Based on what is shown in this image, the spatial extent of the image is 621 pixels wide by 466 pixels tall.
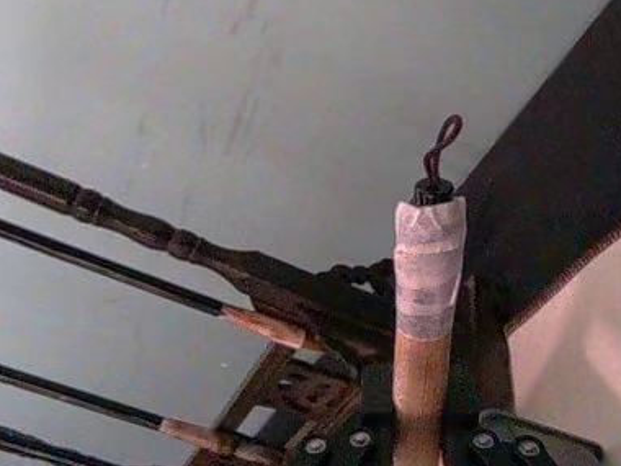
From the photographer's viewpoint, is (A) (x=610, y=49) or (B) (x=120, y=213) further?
(A) (x=610, y=49)

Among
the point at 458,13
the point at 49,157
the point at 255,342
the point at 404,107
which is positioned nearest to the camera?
the point at 458,13

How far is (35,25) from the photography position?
417 mm

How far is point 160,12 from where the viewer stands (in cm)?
39.5

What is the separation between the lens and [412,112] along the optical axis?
1.373 ft

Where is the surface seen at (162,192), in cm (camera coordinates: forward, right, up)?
(51.3, -11.3, 3.3)

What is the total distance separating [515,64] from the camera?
0.379 meters

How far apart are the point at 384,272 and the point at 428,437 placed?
16.5 cm

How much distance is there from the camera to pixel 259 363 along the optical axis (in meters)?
0.339

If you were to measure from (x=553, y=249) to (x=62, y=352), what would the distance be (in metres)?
0.564

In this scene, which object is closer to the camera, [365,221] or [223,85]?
[223,85]

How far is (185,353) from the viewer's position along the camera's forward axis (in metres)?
0.682

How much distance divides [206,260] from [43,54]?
242 mm

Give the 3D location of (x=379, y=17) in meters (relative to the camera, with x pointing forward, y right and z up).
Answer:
(0.372, 0.041, 0.128)

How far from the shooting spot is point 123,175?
0.505 meters

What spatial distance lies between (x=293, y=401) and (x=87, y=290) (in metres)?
0.334

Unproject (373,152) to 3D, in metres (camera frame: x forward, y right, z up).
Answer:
(0.450, 0.045, 0.057)

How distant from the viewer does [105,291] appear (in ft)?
2.036

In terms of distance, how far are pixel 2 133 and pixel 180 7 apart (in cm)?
18.6

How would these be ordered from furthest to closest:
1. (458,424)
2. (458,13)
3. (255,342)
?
(255,342) > (458,13) > (458,424)

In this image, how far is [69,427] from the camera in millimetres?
844

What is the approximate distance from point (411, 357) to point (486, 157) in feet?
1.016

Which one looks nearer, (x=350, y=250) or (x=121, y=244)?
(x=350, y=250)
